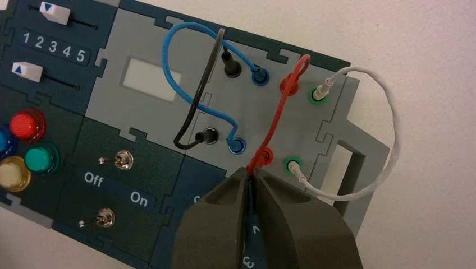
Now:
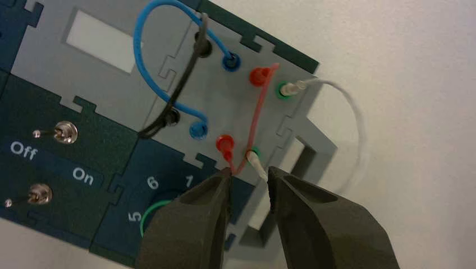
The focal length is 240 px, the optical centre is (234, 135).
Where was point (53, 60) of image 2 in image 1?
[114, 100]
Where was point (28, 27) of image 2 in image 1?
[97, 78]
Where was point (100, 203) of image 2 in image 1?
[154, 224]
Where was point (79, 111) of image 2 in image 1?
[134, 140]
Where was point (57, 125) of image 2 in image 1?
[117, 154]
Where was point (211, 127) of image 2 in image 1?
[249, 141]
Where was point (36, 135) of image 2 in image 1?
[101, 162]
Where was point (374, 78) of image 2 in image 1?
[426, 75]
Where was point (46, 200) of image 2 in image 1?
[110, 223]
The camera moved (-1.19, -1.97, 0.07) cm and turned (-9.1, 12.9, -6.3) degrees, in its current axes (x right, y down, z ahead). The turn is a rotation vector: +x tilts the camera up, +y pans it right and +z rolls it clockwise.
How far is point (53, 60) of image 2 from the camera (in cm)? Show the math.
Same point in image 1: (114, 100)
Lens distortion: small
Corrected for the turn = (114, 100) rotated by (9.1, -12.9, 6.3) degrees = (37, 31)
Parallax in y = 31 - 60 = -29 px
Pixels from centre = 31 - 135 = -104 px
Depth = (focal length * move down - pixels from centre * move ahead) / parallax = (240 * (-1.97) - (-104) * 0.07) / (-29) = (-472.8 - (-7.28)) / (-29) = -465.52 / (-29) = 16.1 cm
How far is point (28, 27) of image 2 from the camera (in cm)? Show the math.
Same point in image 1: (97, 78)
Lens distortion: small
Corrected for the turn = (97, 78) rotated by (9.1, -12.9, 6.3) degrees = (12, -2)
Parallax in y = -2 - 27 = -29 px
Pixels from centre = -2 - 135 = -137 px
Depth = (focal length * move down - pixels from centre * move ahead) / parallax = (240 * (-1.97) - (-137) * 0.07) / (-29) = (-472.8 - (-9.59)) / (-29) = -463.21 / (-29) = 16.0 cm
